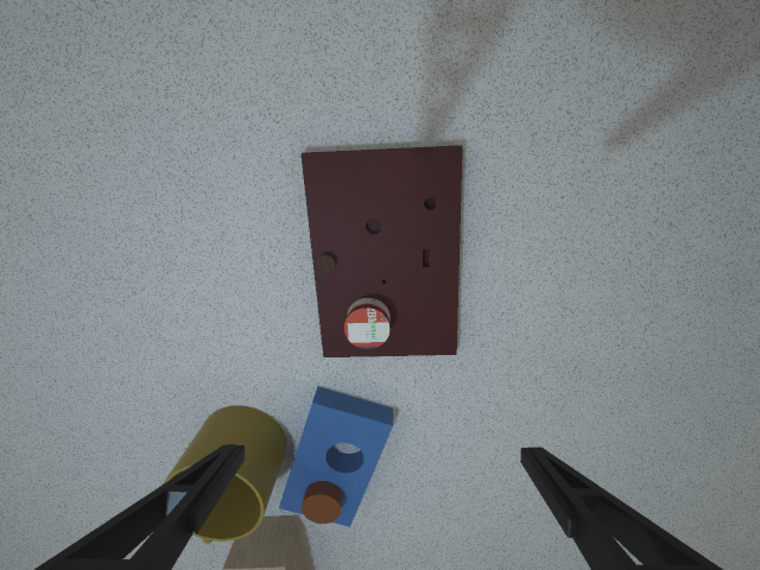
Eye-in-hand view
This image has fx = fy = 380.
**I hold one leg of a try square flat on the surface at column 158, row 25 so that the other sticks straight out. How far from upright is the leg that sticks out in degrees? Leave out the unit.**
0

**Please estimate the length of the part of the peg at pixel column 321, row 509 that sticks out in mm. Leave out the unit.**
17

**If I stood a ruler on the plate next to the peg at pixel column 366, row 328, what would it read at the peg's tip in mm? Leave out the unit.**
22

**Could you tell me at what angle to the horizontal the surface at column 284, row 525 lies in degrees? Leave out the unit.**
90

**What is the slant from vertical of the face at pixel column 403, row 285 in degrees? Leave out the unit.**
90

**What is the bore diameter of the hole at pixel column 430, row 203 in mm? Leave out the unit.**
10

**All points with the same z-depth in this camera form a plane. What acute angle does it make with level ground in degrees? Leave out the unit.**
21

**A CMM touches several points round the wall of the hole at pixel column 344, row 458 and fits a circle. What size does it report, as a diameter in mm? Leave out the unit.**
38

